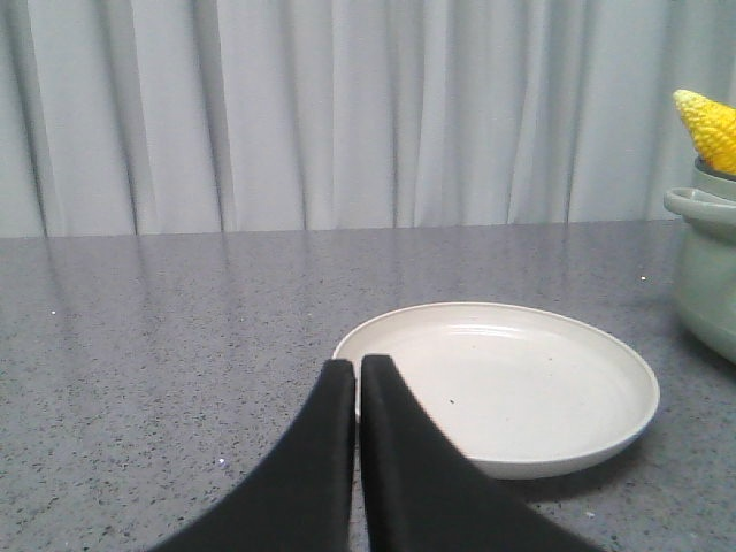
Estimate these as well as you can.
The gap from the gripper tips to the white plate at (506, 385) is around 0.278 meters.
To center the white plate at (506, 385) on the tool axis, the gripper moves 0.103 meters right and 0.149 meters down.
